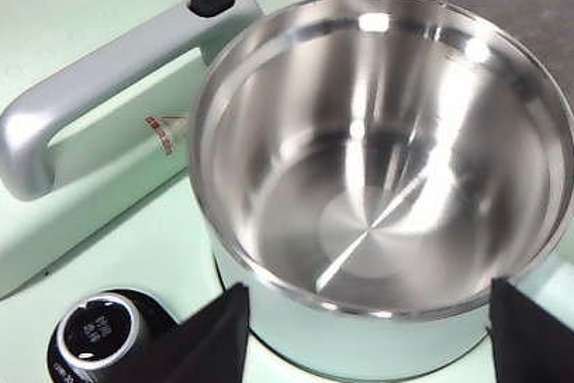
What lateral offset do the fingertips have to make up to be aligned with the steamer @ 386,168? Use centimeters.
right: 0.9

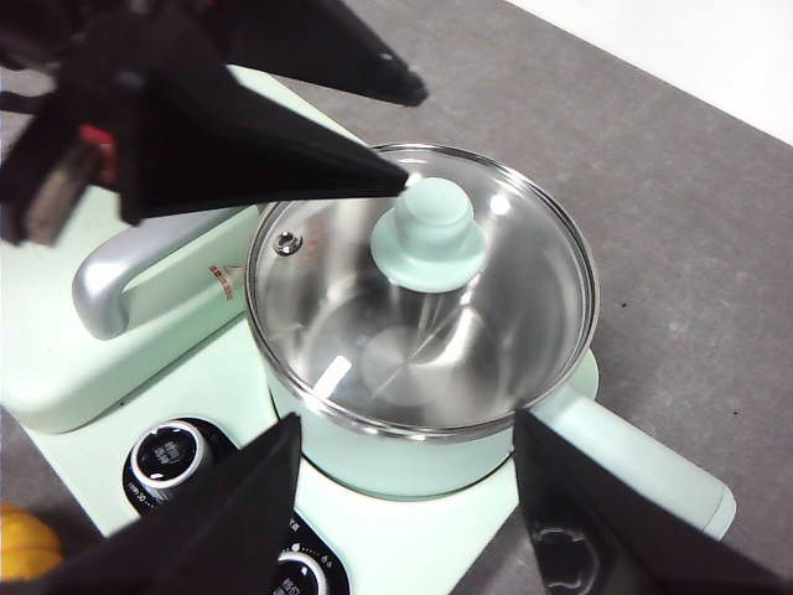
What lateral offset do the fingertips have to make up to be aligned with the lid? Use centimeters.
right: 0.6

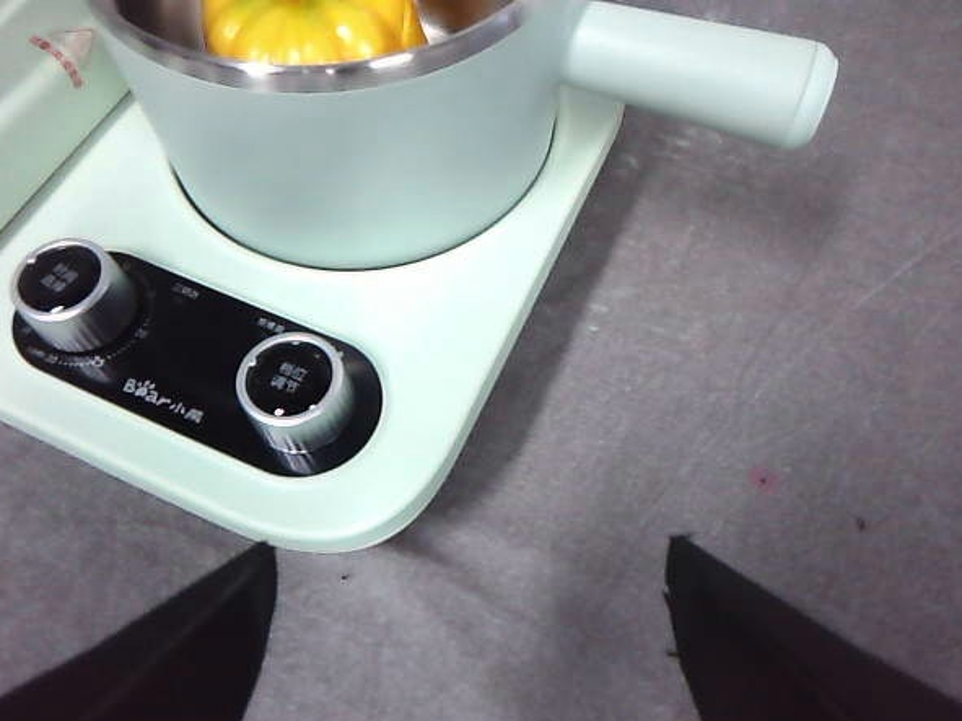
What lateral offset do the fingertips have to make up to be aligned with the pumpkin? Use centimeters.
left: 5.3

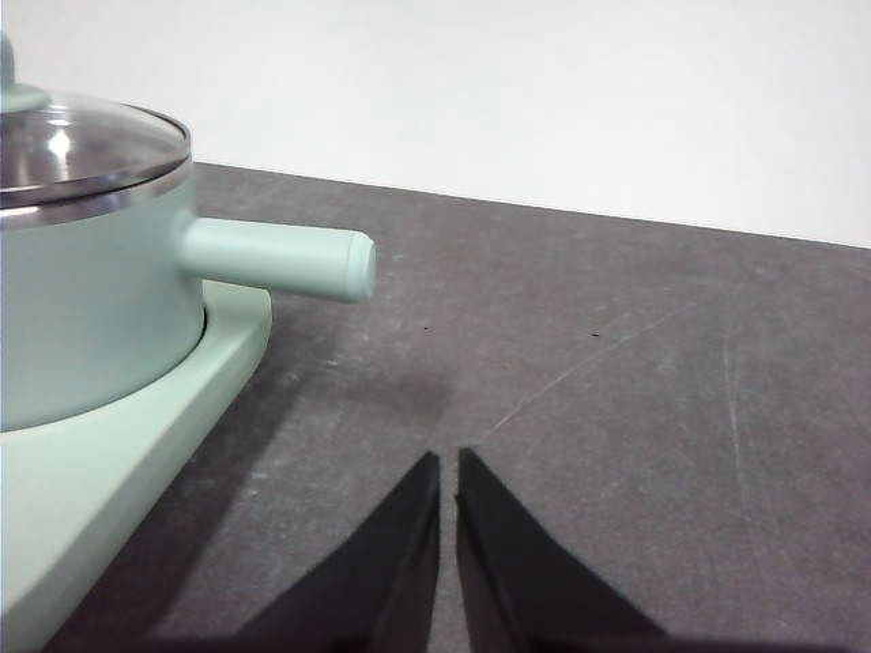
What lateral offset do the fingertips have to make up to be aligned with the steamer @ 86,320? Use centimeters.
left: 13.8

